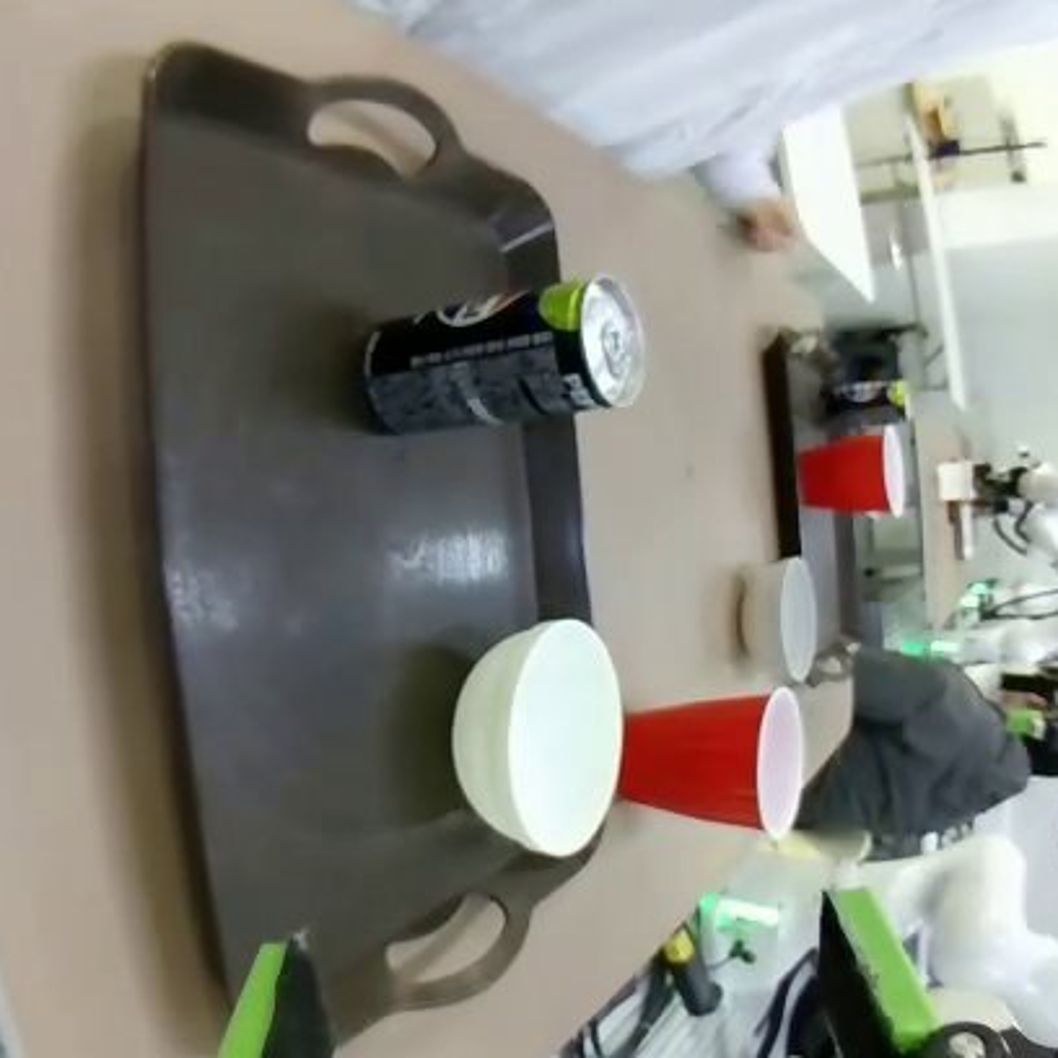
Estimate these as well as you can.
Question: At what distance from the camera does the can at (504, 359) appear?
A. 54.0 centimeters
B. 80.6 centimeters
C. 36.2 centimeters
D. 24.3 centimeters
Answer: C. 36.2 centimeters

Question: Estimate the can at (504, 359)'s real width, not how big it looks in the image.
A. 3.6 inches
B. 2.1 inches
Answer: B. 2.1 inches

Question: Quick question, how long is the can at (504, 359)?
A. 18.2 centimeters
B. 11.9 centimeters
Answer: B. 11.9 centimeters

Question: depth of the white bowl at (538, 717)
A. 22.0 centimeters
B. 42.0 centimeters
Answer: B. 42.0 centimeters

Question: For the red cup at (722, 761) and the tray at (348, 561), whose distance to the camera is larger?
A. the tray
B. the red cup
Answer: B. the red cup

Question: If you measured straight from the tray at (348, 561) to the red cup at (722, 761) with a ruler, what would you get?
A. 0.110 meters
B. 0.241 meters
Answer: B. 0.241 meters

